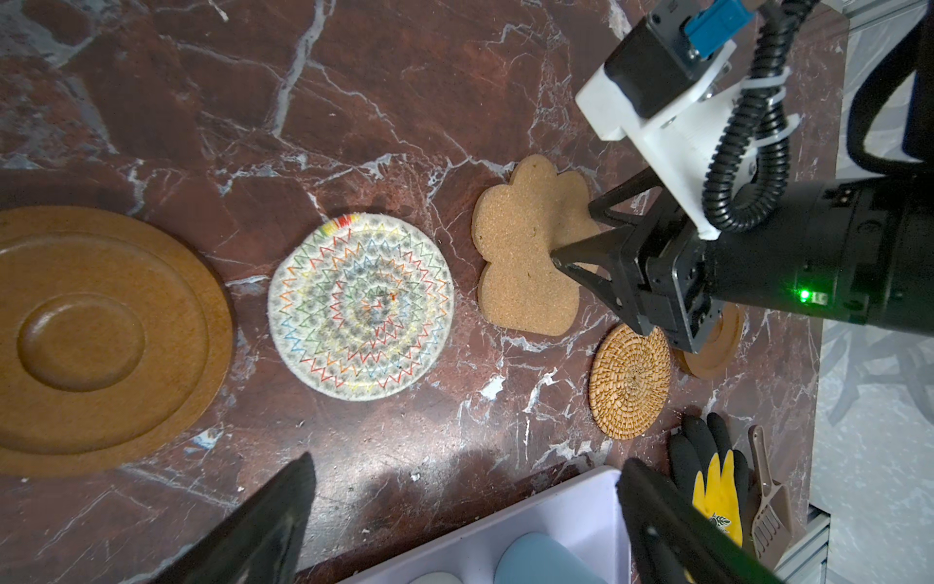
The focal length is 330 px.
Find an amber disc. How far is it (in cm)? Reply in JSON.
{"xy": [118, 339], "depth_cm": 15.0}
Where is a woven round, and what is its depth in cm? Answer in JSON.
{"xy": [361, 299], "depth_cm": 19.5}
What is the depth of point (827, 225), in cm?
13.0
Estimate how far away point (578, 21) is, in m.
0.252
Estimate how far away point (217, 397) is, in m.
0.174
